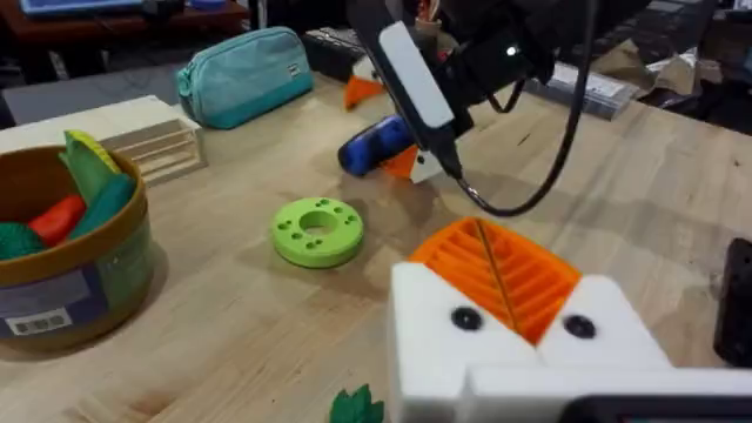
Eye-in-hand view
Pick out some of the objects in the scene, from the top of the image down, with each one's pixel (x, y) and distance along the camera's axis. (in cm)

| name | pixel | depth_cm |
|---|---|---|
| teal pencil case | [228, 84] | 57.3 |
| clear plastic case | [606, 98] | 74.0 |
| dark green toy vegetable | [119, 189] | 29.9 |
| red toy vegetable | [55, 225] | 32.5 |
| green plastic ring | [316, 232] | 43.1 |
| brown bucket | [71, 293] | 27.4 |
| black remote control | [733, 329] | 37.1 |

